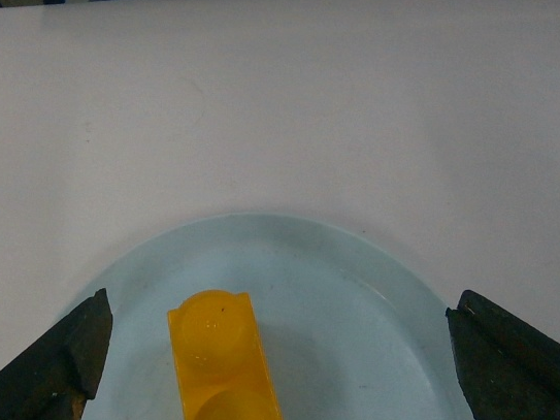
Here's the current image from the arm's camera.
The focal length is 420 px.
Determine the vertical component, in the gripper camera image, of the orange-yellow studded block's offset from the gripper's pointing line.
33 millimeters down
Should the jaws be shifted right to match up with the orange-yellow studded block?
no
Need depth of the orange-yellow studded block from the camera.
125 millimeters
